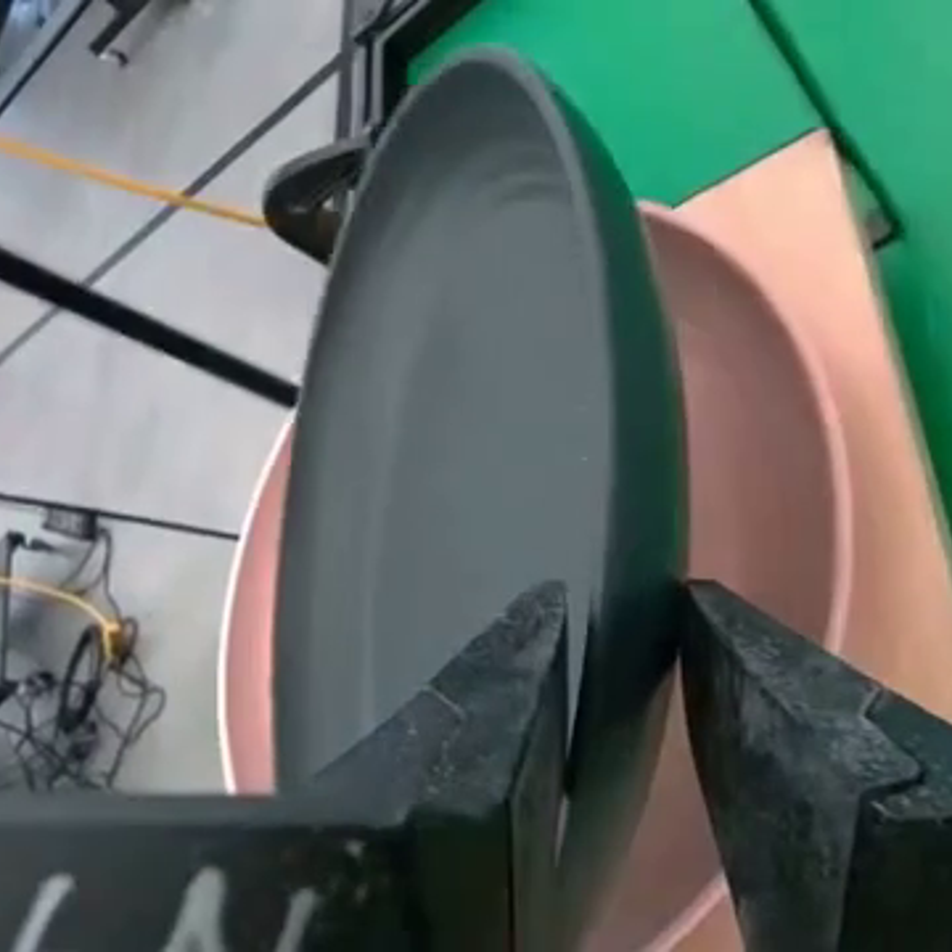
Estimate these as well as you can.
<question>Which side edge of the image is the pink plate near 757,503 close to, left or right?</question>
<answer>right</answer>
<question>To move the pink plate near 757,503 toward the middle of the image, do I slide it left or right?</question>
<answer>left</answer>
